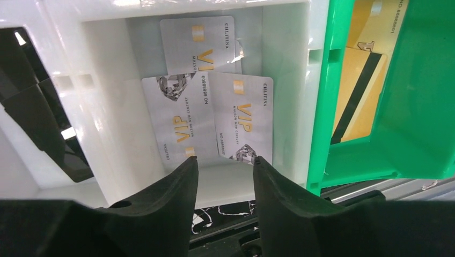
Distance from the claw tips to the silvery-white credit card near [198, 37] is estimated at 94 mm.
